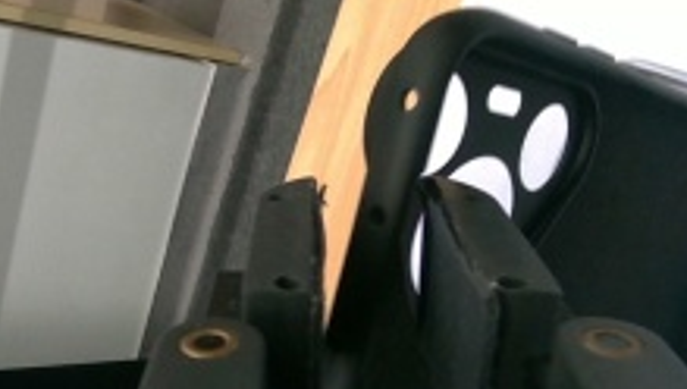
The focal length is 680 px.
Is the black phone case at 638,199 less than 0.42 m away from where the picture was taken? Write 1 for yes and 0 for no.
Answer:
1
Which one is less deep in the scene, point 274,130 or point 679,277? Tell me briefly.
Answer:
Point 679,277, it seems.
How far is point 243,64 from where the picture was taken? Answer in a sentence.
Answer:
The depth is 1.47 m.
Which has the larger depth value, point 130,95 or point 199,239? Tell me briefly.
Answer:
Point 199,239, by depth.
